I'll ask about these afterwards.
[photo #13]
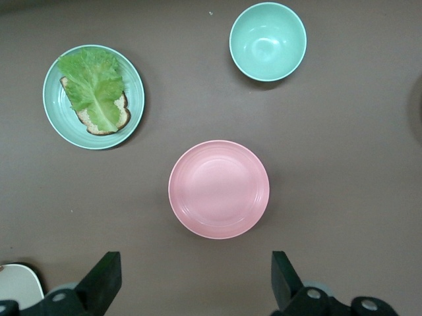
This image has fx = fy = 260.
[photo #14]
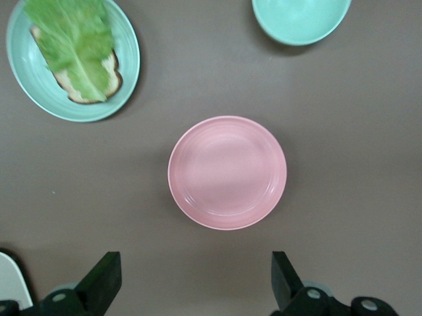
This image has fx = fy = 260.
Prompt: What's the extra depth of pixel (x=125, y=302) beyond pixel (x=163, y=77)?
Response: Estimated 3.7 in.

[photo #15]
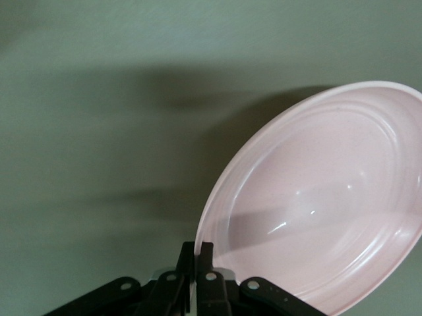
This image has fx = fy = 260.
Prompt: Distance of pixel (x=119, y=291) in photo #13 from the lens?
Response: It's about 21.7 in away.

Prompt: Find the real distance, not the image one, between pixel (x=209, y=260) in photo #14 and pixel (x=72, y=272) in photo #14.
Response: Approximately 10.6 in.

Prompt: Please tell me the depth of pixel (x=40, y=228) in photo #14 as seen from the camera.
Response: It's roughly 18.7 in from the lens.

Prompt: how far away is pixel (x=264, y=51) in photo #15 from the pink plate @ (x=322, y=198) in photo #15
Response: I'd say 4.4 in.

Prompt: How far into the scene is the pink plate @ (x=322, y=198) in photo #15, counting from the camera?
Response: About 7.4 in from the camera.

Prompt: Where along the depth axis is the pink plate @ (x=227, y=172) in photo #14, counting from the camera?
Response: I'd estimate 17.6 in.

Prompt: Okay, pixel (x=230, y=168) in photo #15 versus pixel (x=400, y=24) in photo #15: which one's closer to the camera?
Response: Pixel (x=230, y=168) in photo #15 sits closer.

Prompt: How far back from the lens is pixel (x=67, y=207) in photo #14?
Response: The camera is 18.3 in from pixel (x=67, y=207) in photo #14.

